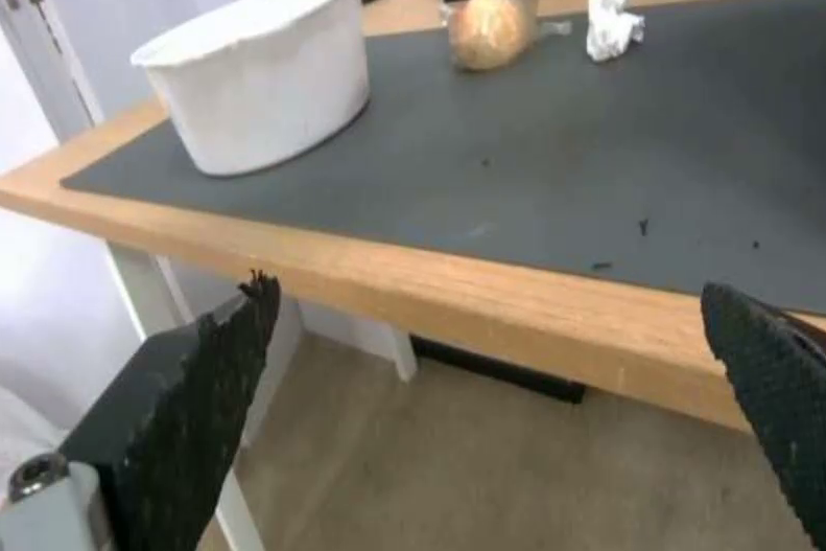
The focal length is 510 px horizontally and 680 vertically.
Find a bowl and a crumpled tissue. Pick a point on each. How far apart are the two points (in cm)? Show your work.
Bowl: at (261, 76), depth ~ 42.5 cm
Crumpled tissue: at (611, 24), depth ~ 45.7 cm
Difference in the image plane ~ 30.8 cm
Depth difference = 45.7 - 42.5 = 3.2 cm
Total distance = sqrt(difference in the image plane**2 + depth difference**2) = sqrt(30.8**2 + 3.2**2) = 31.0 cm
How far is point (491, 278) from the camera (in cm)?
28.9
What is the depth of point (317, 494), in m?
1.274
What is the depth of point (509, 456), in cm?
121.7
